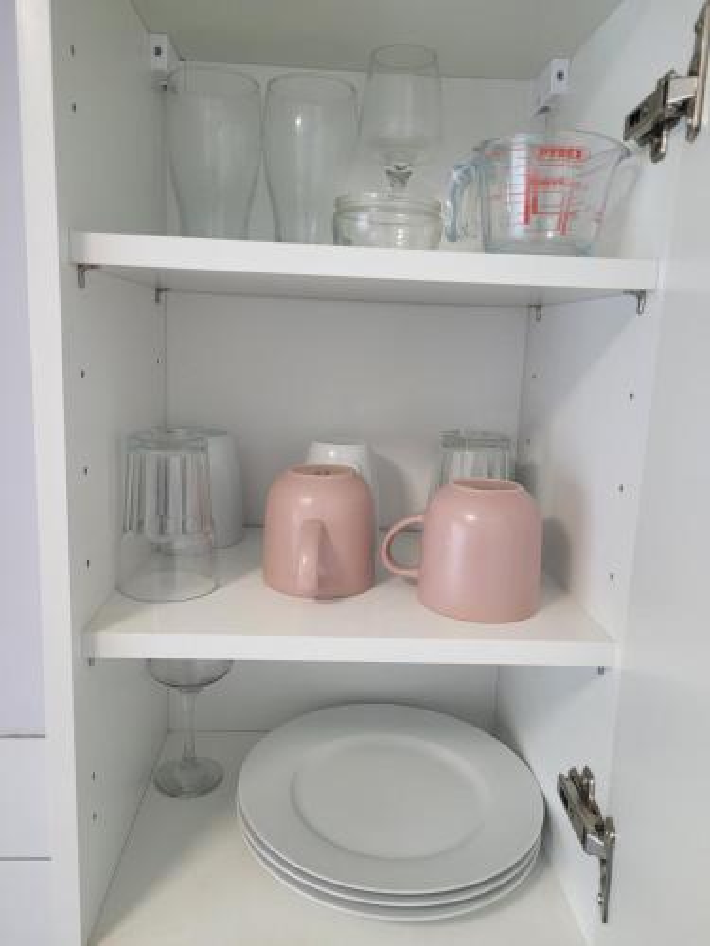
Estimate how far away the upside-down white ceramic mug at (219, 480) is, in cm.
82.6
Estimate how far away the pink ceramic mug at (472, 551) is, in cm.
62.5
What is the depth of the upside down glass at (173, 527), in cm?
70.8
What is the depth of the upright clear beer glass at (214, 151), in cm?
67.1
